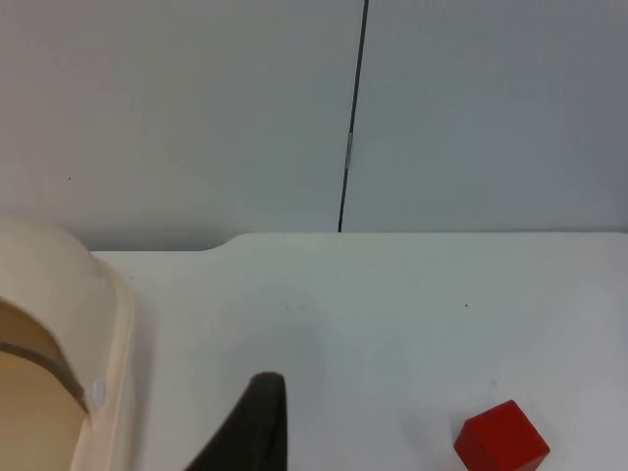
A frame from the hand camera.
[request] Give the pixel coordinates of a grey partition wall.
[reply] (314, 109)
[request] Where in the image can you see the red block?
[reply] (500, 440)
